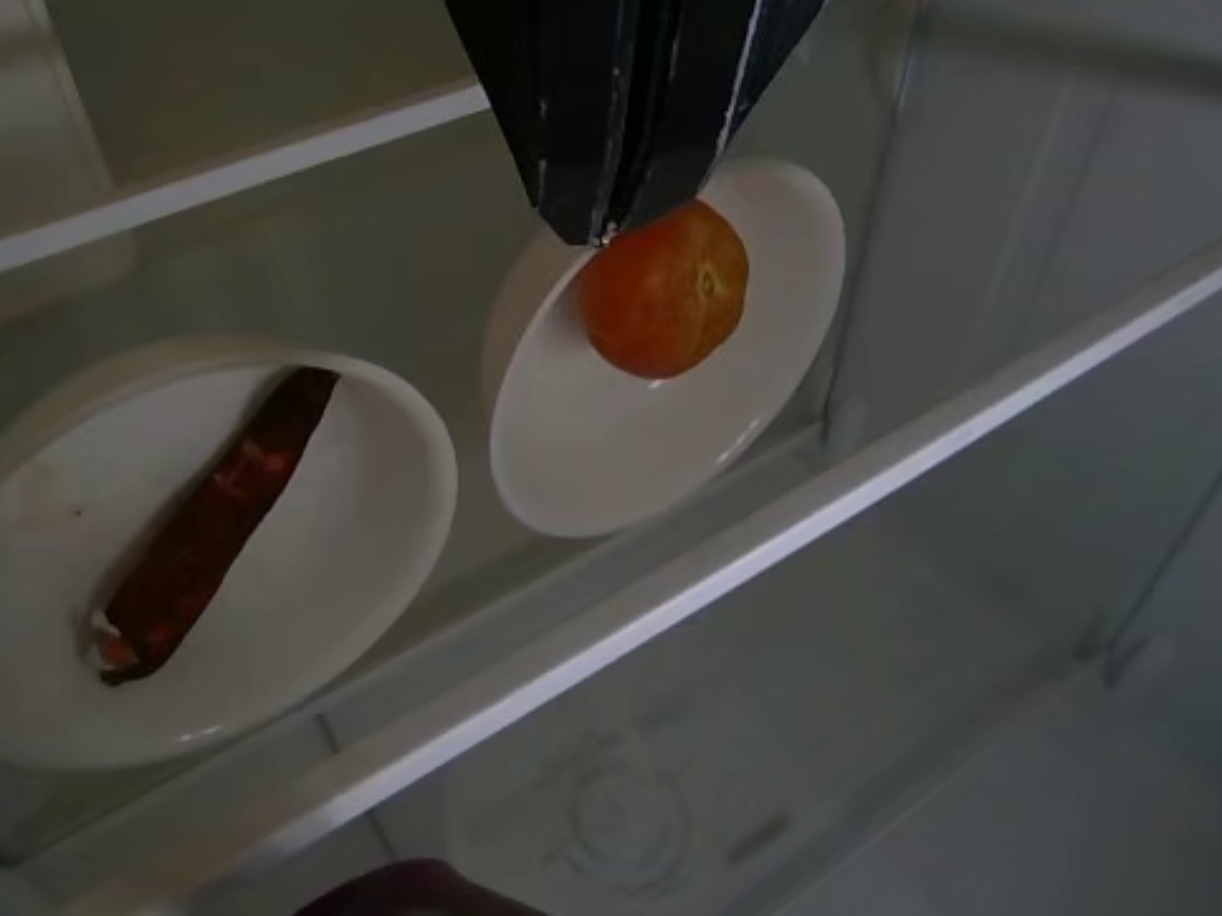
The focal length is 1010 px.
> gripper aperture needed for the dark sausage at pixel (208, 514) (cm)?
2.2 centimetres.
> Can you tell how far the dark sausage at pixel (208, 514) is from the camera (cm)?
30.8 centimetres.
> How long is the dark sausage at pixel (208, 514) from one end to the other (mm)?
121 millimetres.
